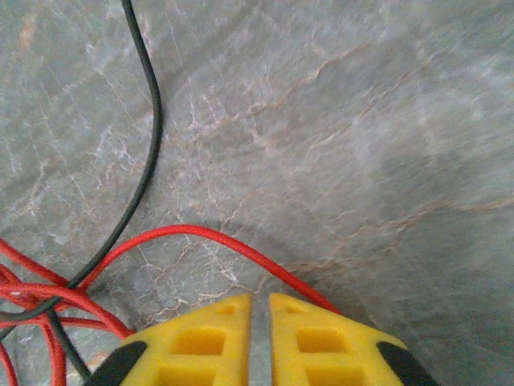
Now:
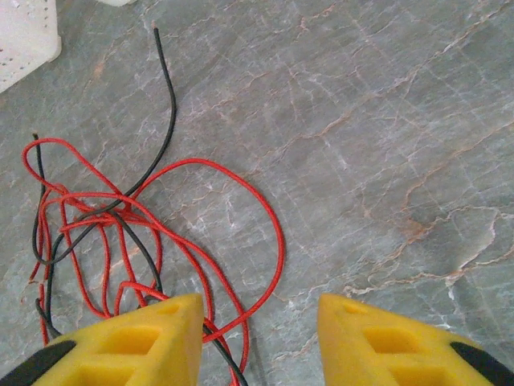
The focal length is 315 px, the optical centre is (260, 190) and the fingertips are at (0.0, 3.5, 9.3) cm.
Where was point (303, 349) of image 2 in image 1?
out of view
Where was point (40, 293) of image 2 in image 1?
out of view
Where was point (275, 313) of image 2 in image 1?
out of view
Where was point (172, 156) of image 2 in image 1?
[157, 205]
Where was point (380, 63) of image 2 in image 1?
out of view
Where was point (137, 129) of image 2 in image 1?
[95, 145]
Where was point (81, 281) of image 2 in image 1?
out of view
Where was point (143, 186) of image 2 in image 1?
[111, 255]
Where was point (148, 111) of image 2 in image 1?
[113, 115]
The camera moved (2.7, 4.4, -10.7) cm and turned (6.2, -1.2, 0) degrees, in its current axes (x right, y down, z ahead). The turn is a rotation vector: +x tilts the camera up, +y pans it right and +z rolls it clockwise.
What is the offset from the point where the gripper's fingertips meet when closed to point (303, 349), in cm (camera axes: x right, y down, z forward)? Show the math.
Match in image 1: out of view, so can't triangulate
Estimated depth ≈ 17.3 cm
Right of the camera = (x − centre x) × depth / focal length = (303 − 260) × 17.3 / 315 = 2.4 cm
Down from the camera = (y − centre y) × depth / focal length = (349 − 190) × 17.3 / 315 = 8.7 cm
Offset = (right, down, depth) − fingertips = (2.4, 8.7, 17.3) − (0.0, 3.5, 9.3) = (2.4, 5.2, 8.0) cm
Between the fingers? no
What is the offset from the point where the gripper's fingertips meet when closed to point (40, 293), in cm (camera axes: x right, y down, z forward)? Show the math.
Match in image 1: out of view, so can't triangulate
Estimated depth ≈ 27.1 cm
Right of the camera ≈ -19.2 cm
Down from the camera ≈ 9.0 cm
Offset = (right, down, depth) − fingertips = (-19.2, 9.0, 27.1) − (0.0, 3.5, 9.3) = (-19.2, 5.5, 17.8) cm
Between the fingers? no
